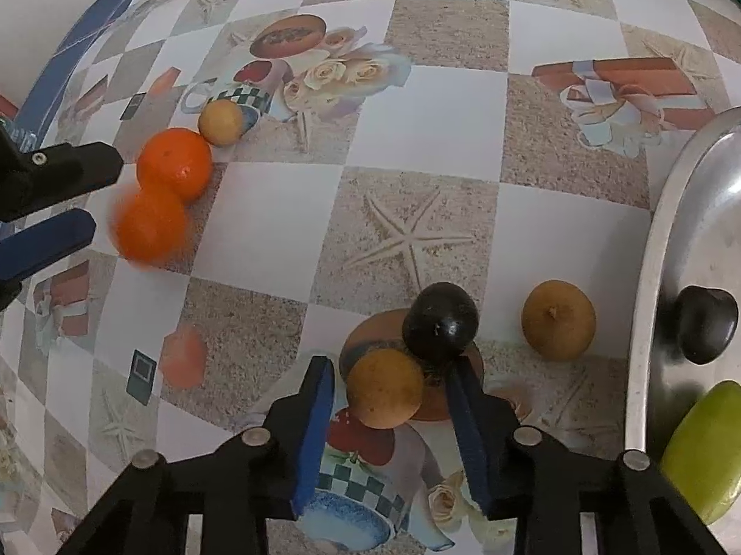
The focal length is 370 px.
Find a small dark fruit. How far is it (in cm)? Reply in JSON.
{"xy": [440, 324], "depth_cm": 11.3}
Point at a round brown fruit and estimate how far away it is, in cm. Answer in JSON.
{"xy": [558, 321], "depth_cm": 10.4}
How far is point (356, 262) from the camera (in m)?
0.146
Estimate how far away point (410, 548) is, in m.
0.112
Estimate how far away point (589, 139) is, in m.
0.136
